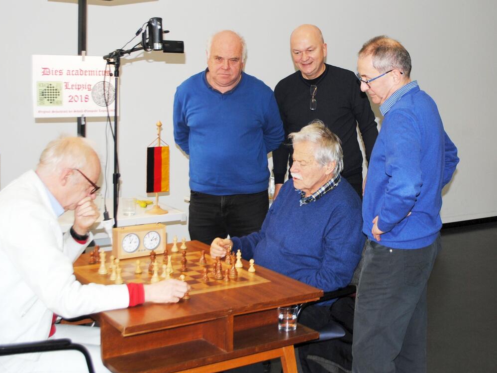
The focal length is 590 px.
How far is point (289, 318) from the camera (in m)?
2.23
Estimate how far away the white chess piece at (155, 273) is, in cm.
218.0
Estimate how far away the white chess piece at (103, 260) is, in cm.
231.2
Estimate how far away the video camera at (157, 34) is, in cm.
302.7
